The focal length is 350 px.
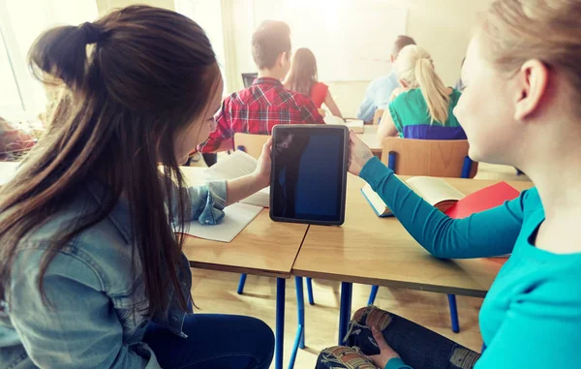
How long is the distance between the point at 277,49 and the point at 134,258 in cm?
161

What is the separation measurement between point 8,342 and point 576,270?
85cm

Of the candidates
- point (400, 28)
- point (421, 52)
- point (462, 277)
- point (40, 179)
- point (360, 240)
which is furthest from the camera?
point (400, 28)

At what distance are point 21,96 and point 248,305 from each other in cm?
232

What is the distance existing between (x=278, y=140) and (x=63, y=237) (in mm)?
551

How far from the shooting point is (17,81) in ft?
8.25

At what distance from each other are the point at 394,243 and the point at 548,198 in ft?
1.27

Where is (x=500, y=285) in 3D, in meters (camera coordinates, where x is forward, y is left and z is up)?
(0.54, -0.33, -0.16)

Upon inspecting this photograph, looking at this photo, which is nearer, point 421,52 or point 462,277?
point 462,277

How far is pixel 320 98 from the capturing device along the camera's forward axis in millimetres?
2828

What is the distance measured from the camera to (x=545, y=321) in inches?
16.2

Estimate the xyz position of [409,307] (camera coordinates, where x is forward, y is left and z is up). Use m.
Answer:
(1.67, -0.57, -0.59)

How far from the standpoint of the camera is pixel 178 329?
2.78ft

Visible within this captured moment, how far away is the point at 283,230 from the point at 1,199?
591mm

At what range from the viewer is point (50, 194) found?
513mm

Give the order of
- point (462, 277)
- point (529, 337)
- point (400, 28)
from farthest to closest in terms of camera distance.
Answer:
point (400, 28), point (462, 277), point (529, 337)

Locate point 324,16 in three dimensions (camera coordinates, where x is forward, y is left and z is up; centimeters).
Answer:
(487, -48, 234)

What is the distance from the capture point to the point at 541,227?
0.57m

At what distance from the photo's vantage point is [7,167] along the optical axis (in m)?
1.39

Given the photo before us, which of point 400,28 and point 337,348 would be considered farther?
point 400,28

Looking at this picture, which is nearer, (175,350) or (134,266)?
(134,266)

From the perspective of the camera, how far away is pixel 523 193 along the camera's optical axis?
0.73 metres

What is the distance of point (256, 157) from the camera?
1.57 m
